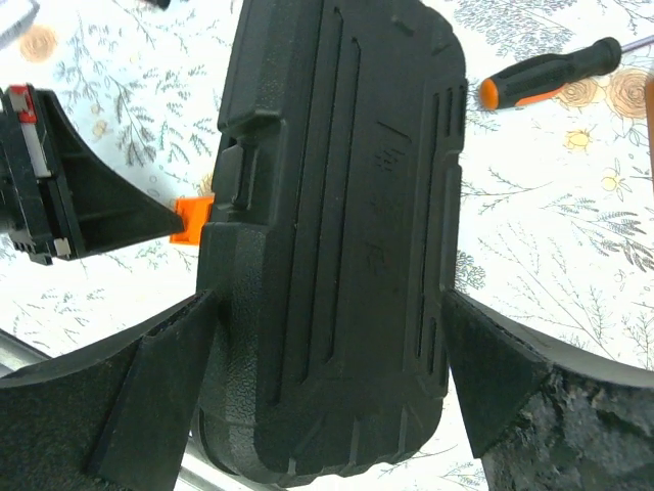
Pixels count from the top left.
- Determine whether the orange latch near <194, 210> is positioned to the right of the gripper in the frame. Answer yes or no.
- no
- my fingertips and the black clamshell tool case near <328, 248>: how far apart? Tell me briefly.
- Something like 24 millimetres.
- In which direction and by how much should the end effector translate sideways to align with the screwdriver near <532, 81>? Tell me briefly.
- Approximately 139 millimetres right.
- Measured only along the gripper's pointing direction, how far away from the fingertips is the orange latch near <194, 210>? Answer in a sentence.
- The orange latch near <194, 210> is 134 millimetres ahead.
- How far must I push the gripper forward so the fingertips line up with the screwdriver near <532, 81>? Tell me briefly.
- 182 millimetres ahead.
